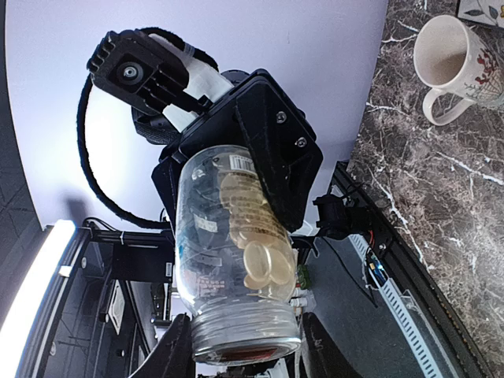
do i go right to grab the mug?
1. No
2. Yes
2
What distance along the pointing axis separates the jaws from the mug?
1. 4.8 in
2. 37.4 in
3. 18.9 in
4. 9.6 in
4
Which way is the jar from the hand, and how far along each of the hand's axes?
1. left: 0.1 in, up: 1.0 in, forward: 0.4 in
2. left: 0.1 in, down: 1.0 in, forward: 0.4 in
1
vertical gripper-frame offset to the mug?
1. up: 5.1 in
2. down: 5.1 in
1
